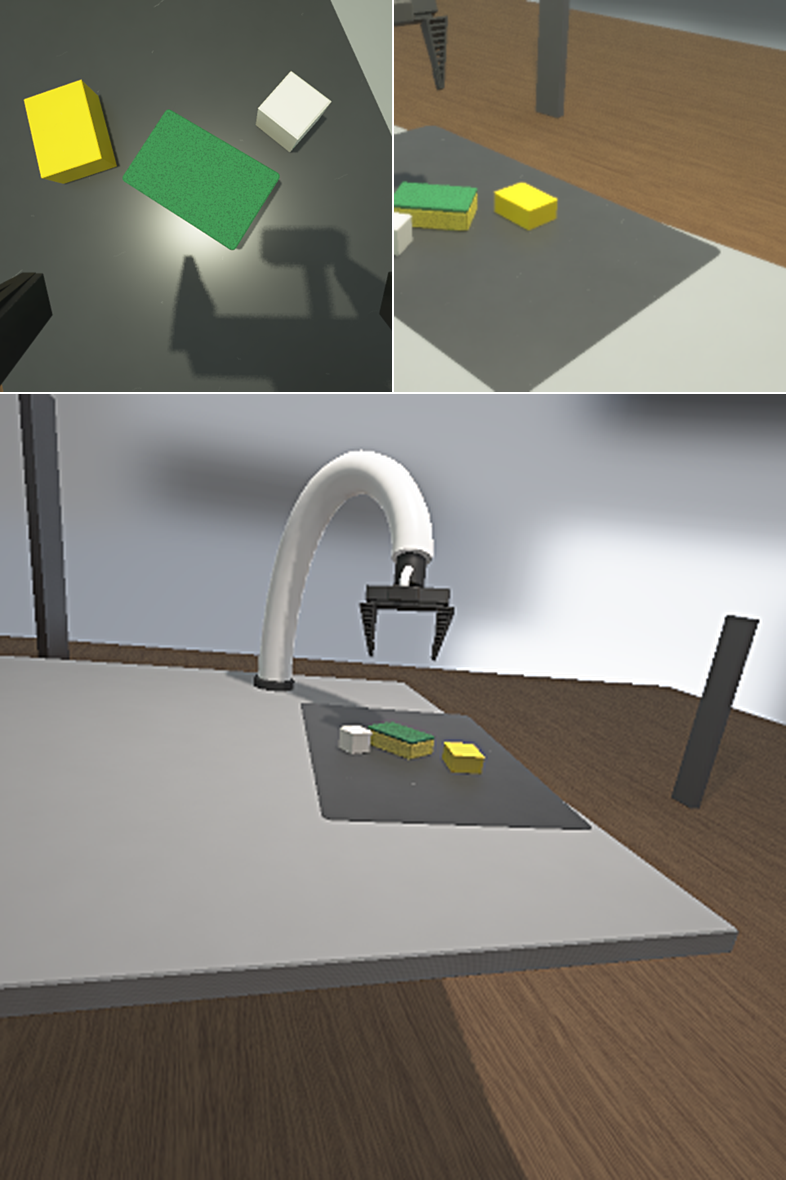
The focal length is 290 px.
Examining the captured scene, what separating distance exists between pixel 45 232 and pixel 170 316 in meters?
0.130

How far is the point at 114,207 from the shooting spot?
0.830ft

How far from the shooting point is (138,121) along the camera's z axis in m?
0.259

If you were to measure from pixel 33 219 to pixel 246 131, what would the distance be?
199 mm

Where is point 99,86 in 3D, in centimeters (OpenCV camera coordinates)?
(-8.6, -9.9, 26.9)

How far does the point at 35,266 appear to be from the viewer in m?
0.258

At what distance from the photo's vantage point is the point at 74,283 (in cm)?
25.1

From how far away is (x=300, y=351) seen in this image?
0.712 ft

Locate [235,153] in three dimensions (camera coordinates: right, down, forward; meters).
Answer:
(0.029, -0.031, 0.210)

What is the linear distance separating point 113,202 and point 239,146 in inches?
4.62

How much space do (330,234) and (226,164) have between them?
0.100 meters

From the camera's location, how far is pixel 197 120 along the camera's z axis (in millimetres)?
251

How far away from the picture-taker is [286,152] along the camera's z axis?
0.236 meters

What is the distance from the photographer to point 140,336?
23.7cm

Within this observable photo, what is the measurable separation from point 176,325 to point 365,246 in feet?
0.529

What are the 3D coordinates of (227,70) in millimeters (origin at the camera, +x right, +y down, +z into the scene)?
(28, -110, 252)

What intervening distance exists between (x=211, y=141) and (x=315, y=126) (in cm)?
9.2

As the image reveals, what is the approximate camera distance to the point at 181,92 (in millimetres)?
256
